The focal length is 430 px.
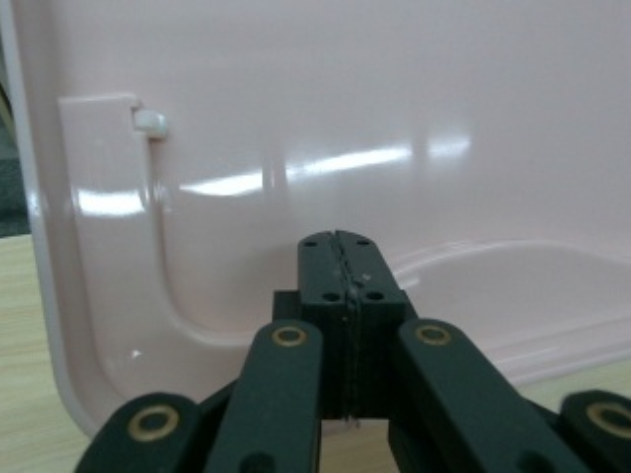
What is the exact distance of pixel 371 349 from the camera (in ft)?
0.27

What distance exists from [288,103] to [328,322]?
0.09 m

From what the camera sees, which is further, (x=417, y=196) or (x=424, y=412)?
(x=417, y=196)

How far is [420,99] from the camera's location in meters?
0.17

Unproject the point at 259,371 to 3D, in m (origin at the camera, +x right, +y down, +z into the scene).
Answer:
(-0.008, 0.020, 0.063)

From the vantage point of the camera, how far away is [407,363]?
6.9 centimetres

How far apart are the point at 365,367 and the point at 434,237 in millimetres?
96

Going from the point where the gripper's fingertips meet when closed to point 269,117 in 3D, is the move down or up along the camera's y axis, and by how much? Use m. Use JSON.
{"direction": "up", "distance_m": 0.048}

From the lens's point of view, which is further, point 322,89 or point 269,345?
point 322,89

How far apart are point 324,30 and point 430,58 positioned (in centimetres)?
4.3

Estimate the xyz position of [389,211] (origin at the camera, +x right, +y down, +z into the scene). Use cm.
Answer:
(2.8, -0.9, 16.2)

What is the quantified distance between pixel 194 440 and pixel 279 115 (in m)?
0.12

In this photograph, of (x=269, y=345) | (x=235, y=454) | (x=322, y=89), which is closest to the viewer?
(x=235, y=454)

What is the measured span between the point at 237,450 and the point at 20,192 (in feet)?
4.73

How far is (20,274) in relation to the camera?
27.3cm

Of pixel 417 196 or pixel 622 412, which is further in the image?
pixel 417 196

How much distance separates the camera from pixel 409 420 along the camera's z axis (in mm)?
72

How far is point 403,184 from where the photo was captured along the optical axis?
0.16 meters

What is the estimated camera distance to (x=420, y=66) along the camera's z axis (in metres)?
0.17

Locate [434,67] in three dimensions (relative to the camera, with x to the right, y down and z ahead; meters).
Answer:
(0.046, -0.065, 0.166)

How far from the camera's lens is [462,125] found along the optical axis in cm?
16.8

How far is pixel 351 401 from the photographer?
0.08 metres

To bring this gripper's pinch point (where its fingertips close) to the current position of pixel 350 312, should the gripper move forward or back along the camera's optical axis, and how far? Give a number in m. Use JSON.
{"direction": "back", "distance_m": 0.032}

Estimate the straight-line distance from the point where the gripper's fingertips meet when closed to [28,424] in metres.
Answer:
0.20

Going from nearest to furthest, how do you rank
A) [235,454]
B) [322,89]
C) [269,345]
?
[235,454] → [269,345] → [322,89]

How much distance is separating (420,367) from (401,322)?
17 millimetres

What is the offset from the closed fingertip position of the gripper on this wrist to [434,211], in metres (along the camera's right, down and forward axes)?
(0.041, -0.017, 0.053)
